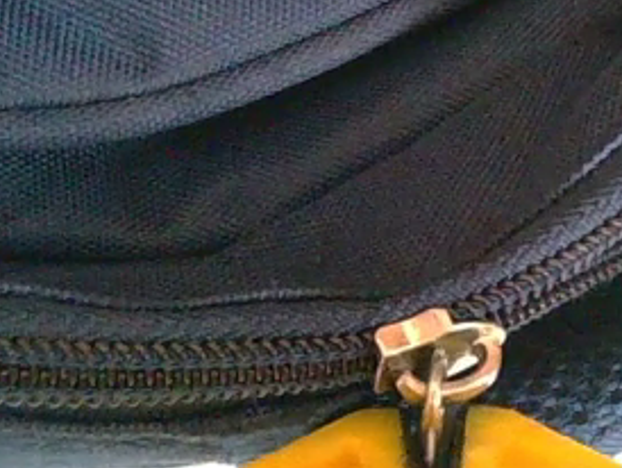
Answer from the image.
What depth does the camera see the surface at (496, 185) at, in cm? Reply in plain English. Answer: The depth is 10.7 cm.
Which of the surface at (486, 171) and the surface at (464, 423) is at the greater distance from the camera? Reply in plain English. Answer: The surface at (486, 171), it's more distant.
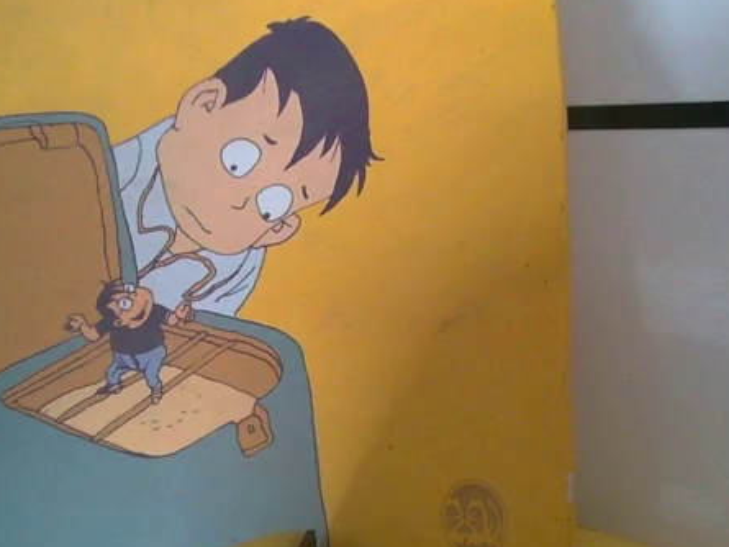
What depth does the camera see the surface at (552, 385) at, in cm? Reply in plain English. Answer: The depth is 7.7 cm.
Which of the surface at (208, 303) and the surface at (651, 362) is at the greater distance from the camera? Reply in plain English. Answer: The surface at (208, 303), it's more distant.
